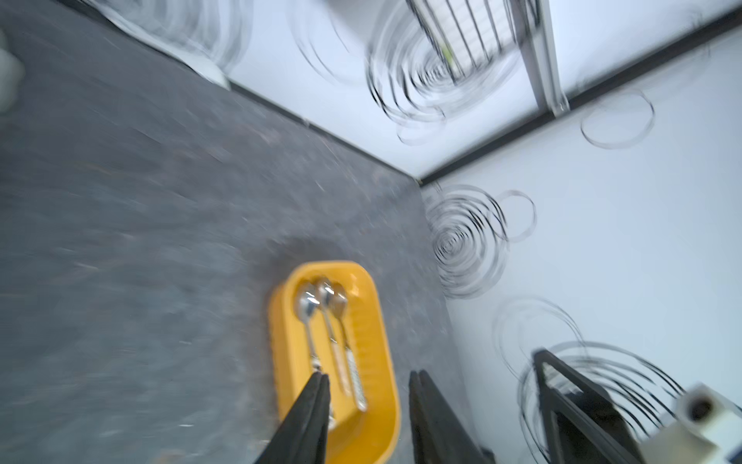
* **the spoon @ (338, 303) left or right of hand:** Left.
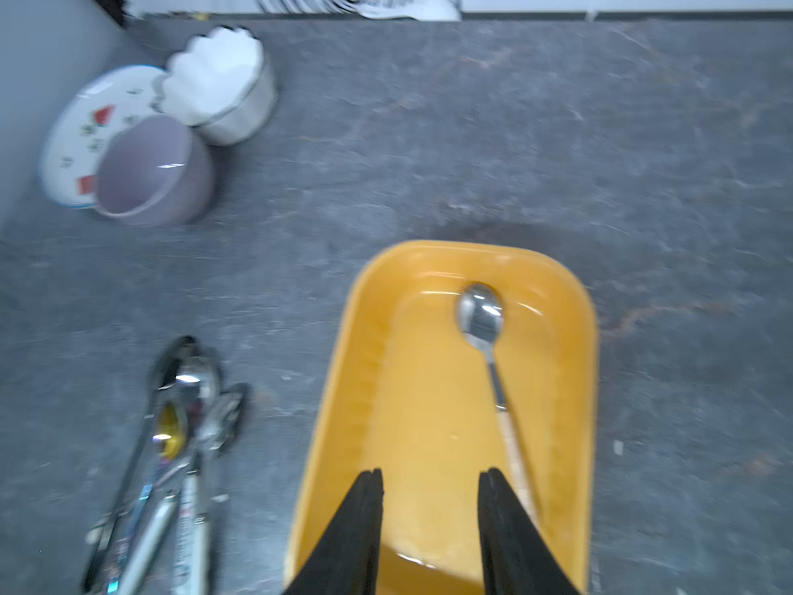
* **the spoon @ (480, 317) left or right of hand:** Right.
